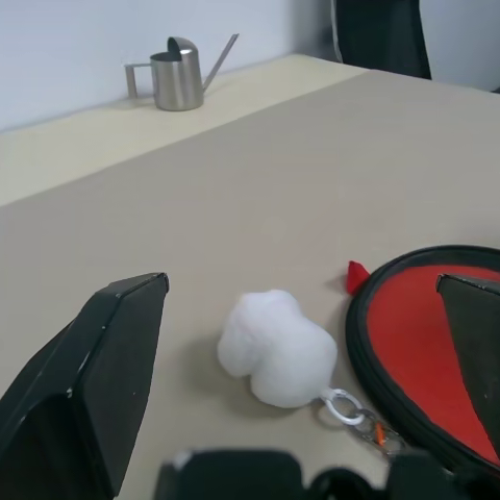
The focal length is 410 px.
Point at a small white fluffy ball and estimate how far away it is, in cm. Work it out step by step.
Location: (276, 349)
Opposite edges: (233, 307), (320, 394)
Span in the image = sqrt((320 - 233)**2 + (394 - 307)**2) = 123 px
Real span ~ 6.4 cm
Depth = focal length * real span / span in the image = 410 * 6.4 / 123 = 21.3 cm
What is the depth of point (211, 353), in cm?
24.4
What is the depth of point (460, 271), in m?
0.286
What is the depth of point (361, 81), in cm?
73.5
